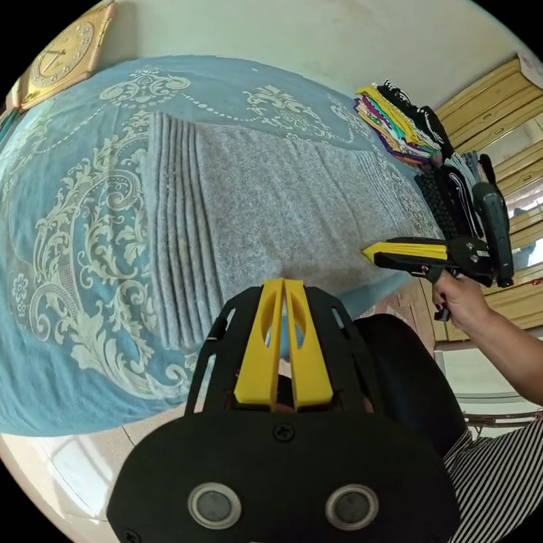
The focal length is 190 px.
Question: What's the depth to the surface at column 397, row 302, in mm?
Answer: 1053 mm

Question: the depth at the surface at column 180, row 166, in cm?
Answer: 19.6 cm

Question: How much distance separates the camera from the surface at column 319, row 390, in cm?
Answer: 5.9 cm

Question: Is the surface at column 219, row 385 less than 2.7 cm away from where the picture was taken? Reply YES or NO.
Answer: NO

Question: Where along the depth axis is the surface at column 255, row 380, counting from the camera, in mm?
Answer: 64 mm

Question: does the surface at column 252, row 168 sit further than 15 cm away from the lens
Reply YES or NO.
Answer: YES

